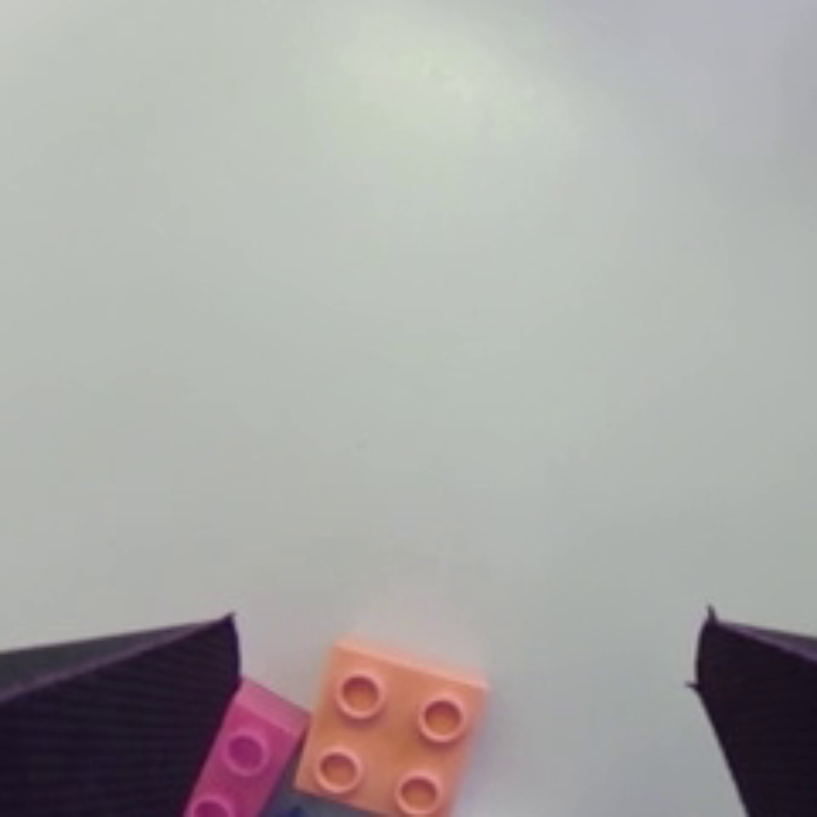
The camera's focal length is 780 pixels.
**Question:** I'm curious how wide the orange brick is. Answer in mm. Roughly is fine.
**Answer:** Approx. 31 millimeters

